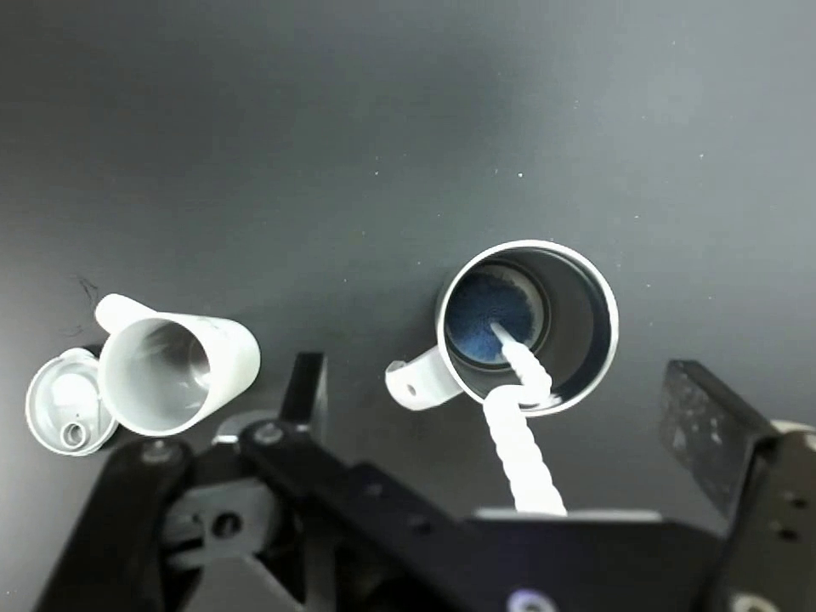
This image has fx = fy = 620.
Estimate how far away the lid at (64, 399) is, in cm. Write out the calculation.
True size ≈ 9.1 cm
Edge pixels: (52, 359), (82, 456)
Size in the image = √((82 − 52)² + (456 − 359)²) = 102 px
Distance from the camera = focal length × true size ÷ size in the image = 620 × 9.1 ÷ 102 = 55.3 cm
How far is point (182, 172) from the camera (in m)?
0.555
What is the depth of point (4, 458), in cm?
58.0
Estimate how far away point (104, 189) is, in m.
0.563
